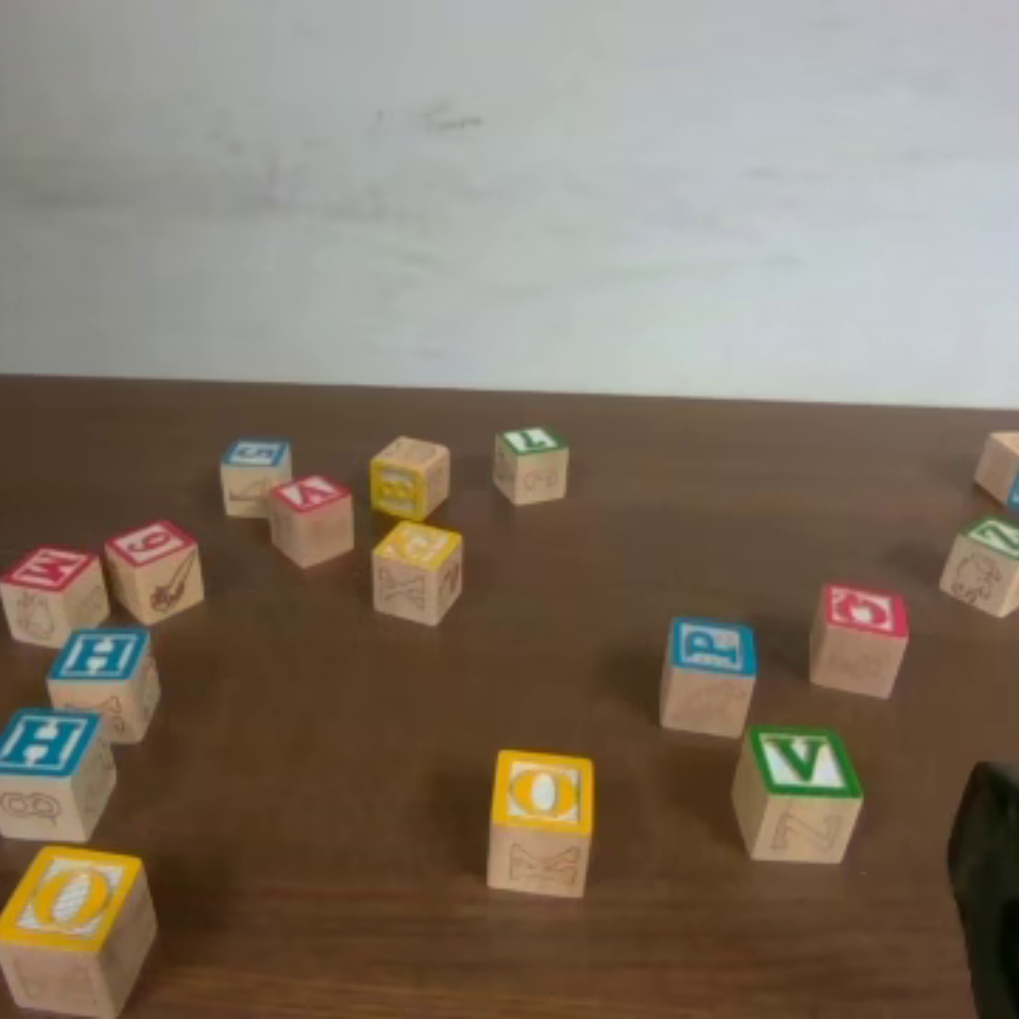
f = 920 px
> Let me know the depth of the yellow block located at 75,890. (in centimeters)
25 cm
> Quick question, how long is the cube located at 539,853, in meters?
0.04 m
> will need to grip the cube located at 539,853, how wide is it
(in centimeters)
3 cm
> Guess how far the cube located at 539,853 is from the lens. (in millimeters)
281 mm
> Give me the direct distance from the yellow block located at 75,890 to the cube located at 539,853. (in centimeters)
13 cm
